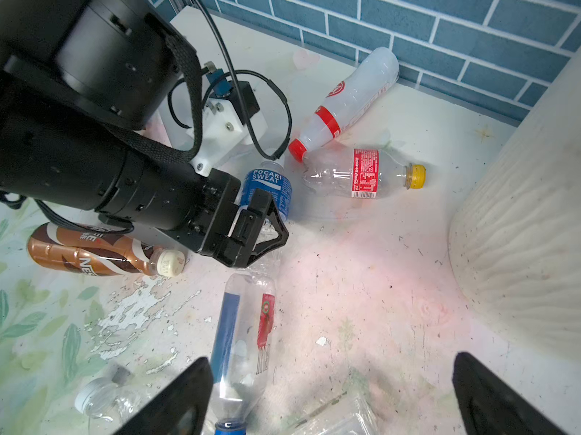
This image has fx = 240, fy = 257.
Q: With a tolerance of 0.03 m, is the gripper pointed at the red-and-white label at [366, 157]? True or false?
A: false
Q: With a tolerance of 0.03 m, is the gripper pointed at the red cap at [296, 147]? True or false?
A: false
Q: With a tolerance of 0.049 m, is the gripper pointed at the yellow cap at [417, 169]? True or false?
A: false
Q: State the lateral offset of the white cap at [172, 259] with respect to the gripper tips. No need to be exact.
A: 0.20 m to the left to line up with the white cap at [172, 259].
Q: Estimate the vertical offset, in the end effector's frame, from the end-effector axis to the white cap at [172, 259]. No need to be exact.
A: In the end effector's frame, the vertical correction needed to align with the white cap at [172, 259] is 0.09 m down.
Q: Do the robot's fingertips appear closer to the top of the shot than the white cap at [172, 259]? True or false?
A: False.
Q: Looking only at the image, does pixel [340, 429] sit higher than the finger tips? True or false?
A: False.
